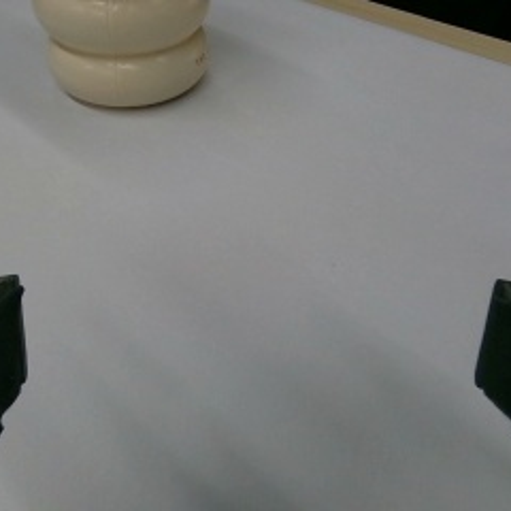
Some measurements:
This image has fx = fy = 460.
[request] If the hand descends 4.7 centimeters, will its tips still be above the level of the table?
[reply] Yes
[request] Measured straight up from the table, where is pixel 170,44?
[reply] About 3.9 centimeters
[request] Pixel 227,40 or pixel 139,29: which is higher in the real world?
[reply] Pixel 139,29
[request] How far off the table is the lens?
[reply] About 15.3 centimeters
